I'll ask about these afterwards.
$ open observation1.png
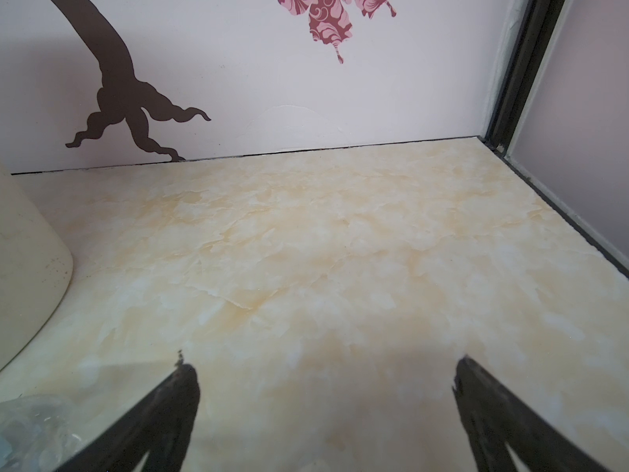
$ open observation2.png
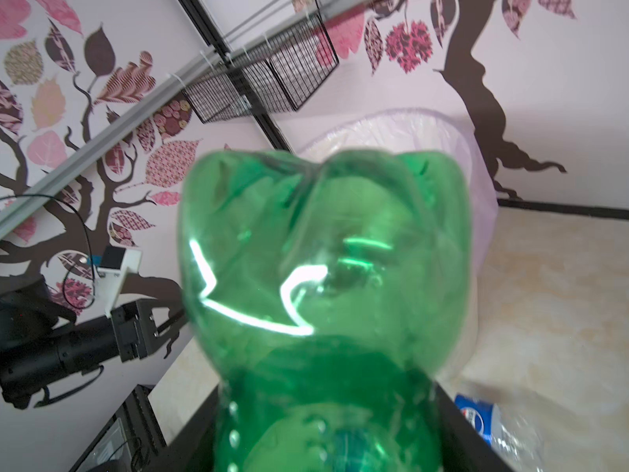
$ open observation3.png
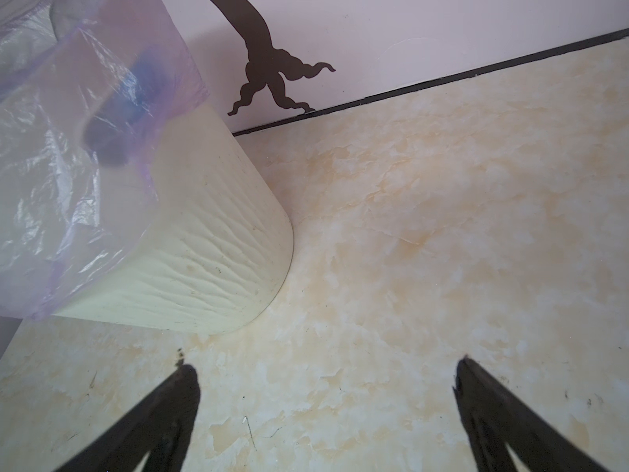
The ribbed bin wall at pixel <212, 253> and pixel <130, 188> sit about 106 millimetres from each other.
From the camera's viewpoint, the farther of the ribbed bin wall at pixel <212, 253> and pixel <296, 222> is pixel <296, 222>.
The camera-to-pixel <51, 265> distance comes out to 157 millimetres.
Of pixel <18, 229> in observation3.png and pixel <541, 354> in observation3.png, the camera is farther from pixel <541, 354> in observation3.png.
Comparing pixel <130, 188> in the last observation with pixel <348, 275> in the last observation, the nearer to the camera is pixel <130, 188> in the last observation.
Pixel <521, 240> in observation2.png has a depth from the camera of 453 millimetres.
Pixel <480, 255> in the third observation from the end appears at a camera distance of 241 millimetres.
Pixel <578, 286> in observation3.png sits 251 millimetres from the camera.
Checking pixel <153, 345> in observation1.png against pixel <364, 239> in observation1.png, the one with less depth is pixel <153, 345> in observation1.png.
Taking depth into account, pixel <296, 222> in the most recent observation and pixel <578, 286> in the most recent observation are 339 millimetres apart.
